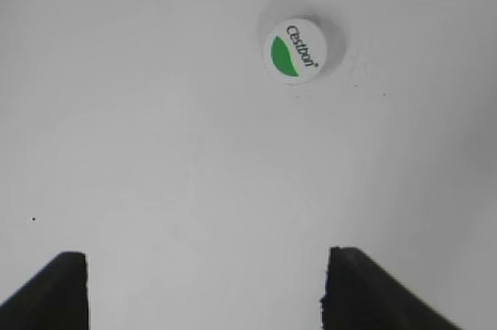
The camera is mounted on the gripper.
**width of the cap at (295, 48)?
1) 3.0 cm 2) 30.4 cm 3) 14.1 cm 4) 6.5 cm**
1

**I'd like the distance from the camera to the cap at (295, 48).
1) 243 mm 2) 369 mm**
1

